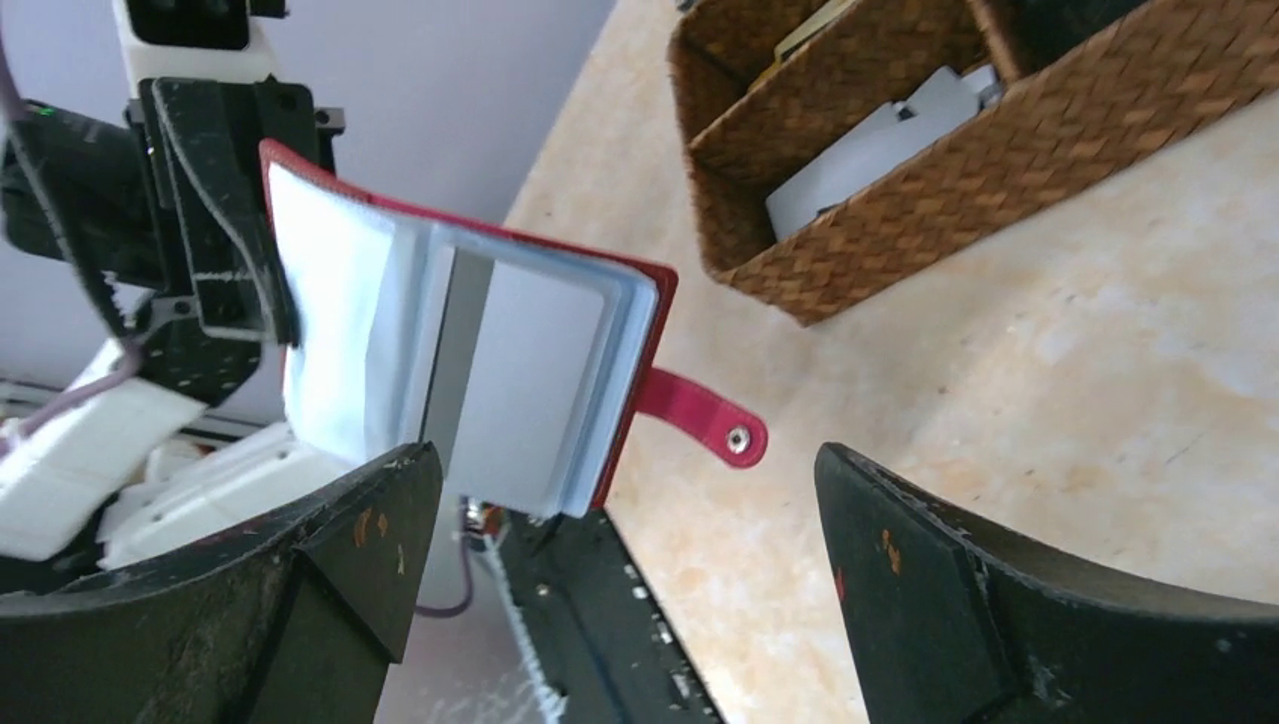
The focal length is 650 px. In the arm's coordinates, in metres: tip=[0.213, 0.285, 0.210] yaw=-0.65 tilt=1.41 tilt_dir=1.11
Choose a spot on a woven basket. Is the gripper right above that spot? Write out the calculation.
Woven basket: at (1178, 64)
Spot straight below the gripper: (985, 555)
Offset right in the picture: about 0.118 m
Offset up in the picture: about 0.137 m
Picture right, in the arm's axes = (cos(yaw), sin(yaw)) = (cos(-0.65), sin(-0.65)) = (0.796, -0.605)
Picture up, in the arm's axes = (-sin(yaw), cos(yaw)) = (0.605, 0.796)
Move = offset right * picture right + offset up * picture up = 0.118 * (0.796, -0.605) + 0.137 * (0.605, 0.796) = (0.177, 0.038) m
Target = tip + move = (0.213, 0.285) + (0.177, 0.038) = (0.390, 0.323) m
Distance to move = sqrt(0.177^2 + 0.038^2) = 0.181 m
Lined up (within 0.02 m)? 0.181 >= 0.02, so no
